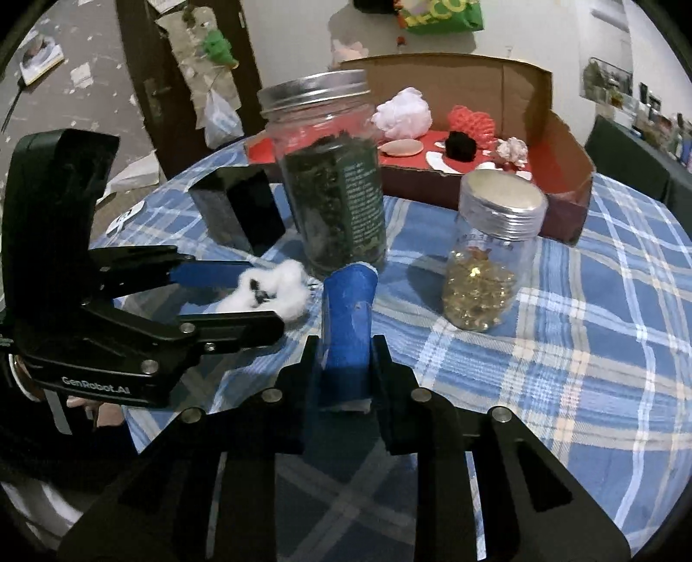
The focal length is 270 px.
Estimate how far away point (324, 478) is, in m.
0.094
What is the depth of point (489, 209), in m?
0.089
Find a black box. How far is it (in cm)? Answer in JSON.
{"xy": [238, 212], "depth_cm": 18.5}
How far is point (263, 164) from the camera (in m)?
0.274
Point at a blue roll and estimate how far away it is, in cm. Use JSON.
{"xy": [348, 320], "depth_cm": 12.1}
